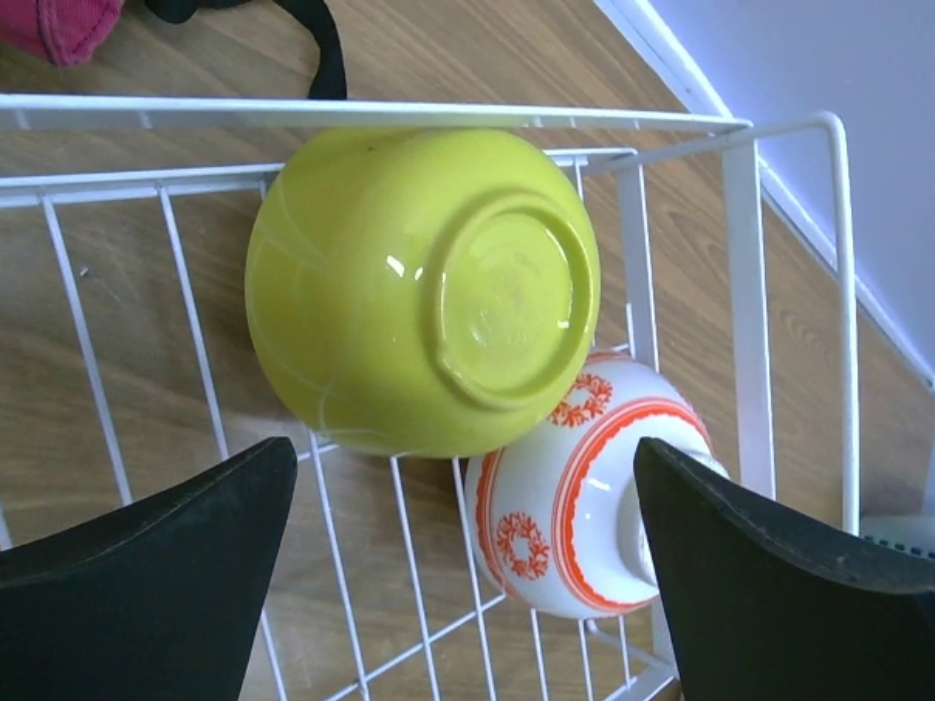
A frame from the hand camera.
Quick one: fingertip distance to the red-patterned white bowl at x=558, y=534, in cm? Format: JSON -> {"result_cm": 7.6}
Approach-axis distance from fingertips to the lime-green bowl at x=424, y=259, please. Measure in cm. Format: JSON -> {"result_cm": 3.4}
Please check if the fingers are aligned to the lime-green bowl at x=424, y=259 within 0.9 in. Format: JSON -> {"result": false}
